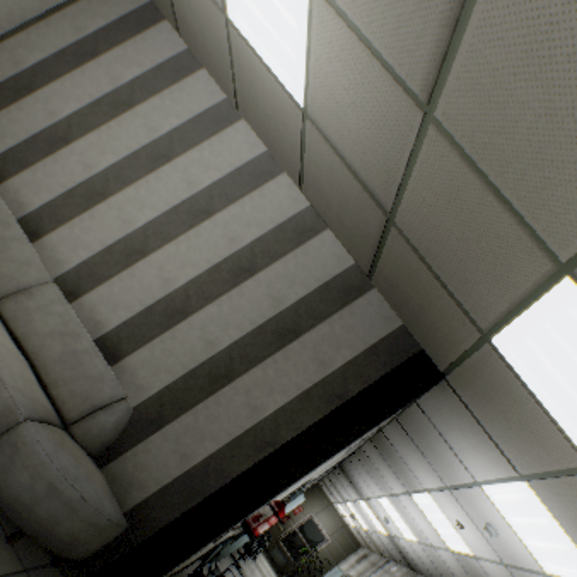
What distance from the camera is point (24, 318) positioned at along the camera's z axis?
433 centimetres

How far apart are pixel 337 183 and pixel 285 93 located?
28.5 inches

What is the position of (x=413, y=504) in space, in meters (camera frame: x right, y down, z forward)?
(1.91, 3.29, 7.86)

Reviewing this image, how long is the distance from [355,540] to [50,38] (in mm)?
19486

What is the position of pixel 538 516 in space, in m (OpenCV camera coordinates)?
(2.02, 1.84, 4.16)

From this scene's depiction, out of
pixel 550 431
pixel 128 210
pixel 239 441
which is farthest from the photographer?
pixel 128 210

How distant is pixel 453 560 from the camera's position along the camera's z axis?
25.0ft

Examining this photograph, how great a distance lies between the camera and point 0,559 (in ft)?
10.4

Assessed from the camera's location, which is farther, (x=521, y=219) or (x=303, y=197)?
(x=303, y=197)

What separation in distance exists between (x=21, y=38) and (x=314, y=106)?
3.43m

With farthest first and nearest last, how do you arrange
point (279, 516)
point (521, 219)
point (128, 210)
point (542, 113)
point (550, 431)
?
point (128, 210) → point (279, 516) → point (550, 431) → point (521, 219) → point (542, 113)

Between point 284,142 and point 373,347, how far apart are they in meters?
1.82

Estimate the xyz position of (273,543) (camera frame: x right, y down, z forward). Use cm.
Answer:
(-57, 1001, 1998)

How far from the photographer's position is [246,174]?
5101 millimetres

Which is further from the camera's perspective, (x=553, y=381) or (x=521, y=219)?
(x=553, y=381)

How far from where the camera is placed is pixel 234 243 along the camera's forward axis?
4.84 metres

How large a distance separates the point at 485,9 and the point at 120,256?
3.42 m

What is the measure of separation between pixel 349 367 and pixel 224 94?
2.82 metres

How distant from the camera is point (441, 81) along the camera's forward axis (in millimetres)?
2694

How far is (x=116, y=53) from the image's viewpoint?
5.60 metres

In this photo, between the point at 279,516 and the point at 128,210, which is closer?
the point at 279,516

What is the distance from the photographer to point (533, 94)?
2245mm

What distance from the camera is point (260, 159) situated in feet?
16.9
